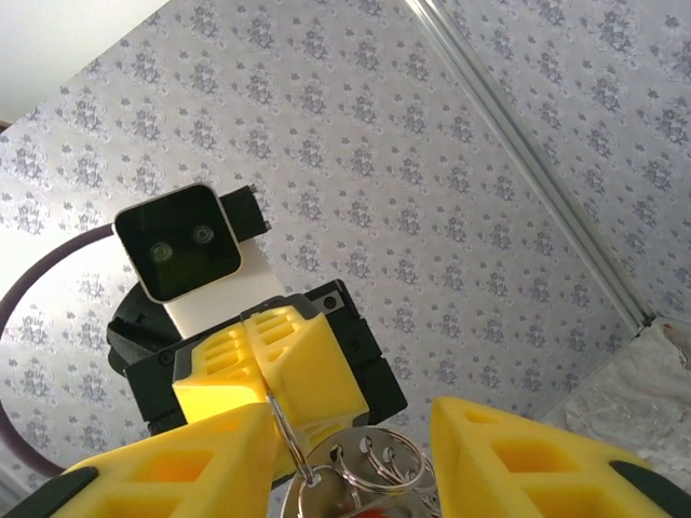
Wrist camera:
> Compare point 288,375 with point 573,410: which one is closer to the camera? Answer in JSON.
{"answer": "point 288,375"}
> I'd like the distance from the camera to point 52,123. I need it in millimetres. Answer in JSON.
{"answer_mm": 638}
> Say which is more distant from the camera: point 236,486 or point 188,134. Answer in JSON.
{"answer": "point 188,134"}
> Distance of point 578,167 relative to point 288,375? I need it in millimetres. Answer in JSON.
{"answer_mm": 714}
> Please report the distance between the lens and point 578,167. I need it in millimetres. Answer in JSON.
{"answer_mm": 680}
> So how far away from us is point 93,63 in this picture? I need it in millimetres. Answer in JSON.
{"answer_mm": 638}
